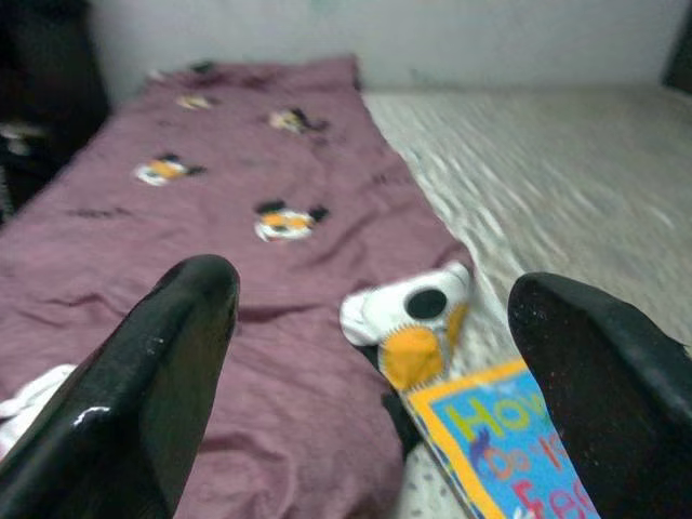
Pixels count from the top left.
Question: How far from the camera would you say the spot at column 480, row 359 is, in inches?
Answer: ~18.9 in

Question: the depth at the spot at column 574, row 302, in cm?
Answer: ~7.8 cm

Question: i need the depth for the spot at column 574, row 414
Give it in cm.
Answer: ~7.8 cm

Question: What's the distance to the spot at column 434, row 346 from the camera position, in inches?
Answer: ~17.9 in

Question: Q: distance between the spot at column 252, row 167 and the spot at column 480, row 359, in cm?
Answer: ~59.6 cm

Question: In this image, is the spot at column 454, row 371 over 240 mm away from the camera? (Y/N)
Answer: Y

